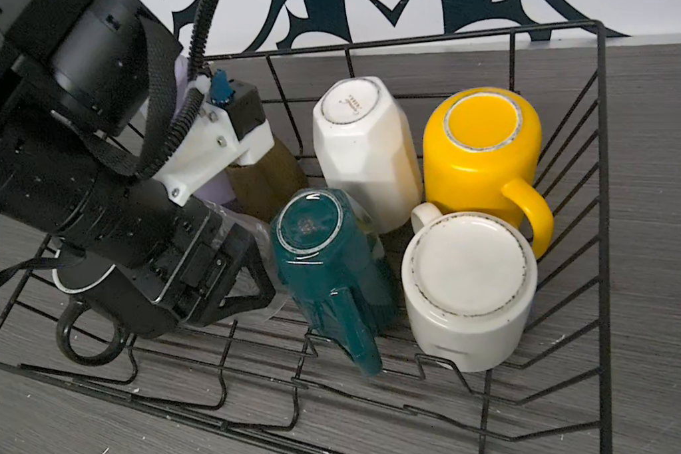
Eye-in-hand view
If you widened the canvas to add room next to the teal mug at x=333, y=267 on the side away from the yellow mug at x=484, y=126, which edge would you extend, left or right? left
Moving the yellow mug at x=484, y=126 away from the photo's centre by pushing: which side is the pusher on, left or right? left
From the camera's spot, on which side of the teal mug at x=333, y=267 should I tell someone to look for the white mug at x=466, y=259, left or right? right
